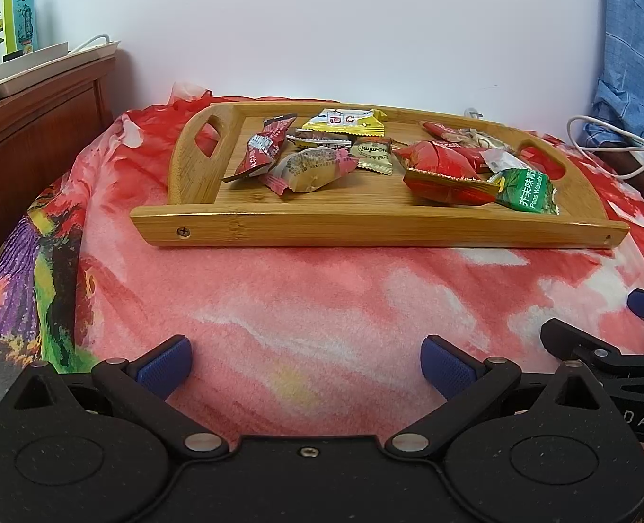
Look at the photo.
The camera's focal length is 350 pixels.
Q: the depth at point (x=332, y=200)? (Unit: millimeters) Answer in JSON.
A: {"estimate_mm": 235}
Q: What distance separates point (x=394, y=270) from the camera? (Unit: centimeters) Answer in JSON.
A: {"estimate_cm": 19.4}
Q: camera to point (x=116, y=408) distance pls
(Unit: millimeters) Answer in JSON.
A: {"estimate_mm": 72}
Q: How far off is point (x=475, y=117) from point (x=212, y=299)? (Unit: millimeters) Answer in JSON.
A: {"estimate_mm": 595}
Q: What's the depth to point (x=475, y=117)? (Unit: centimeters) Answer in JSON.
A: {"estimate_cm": 56.9}
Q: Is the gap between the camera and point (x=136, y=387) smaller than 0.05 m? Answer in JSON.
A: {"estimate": false}
